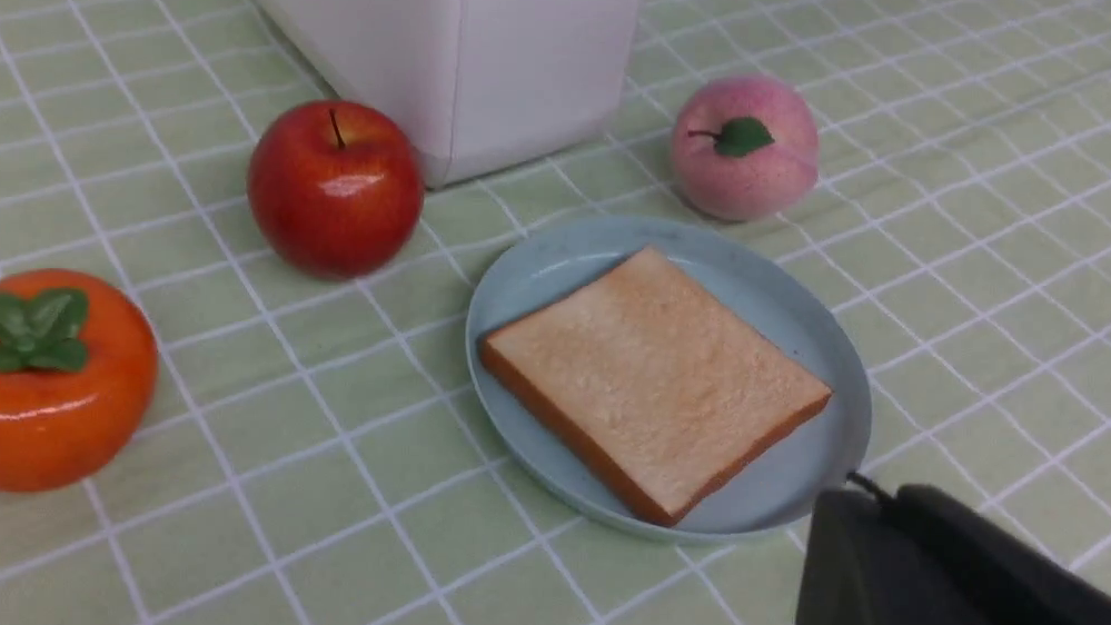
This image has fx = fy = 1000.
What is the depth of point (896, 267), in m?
0.557
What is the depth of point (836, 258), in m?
0.554
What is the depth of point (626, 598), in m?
0.383
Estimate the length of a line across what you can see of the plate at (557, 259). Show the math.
Physical size ≈ 18.3 cm
Edges: (482, 279), (842, 479)
Size in the image = √((842 - 482)² + (479 - 279)²) = 412 px
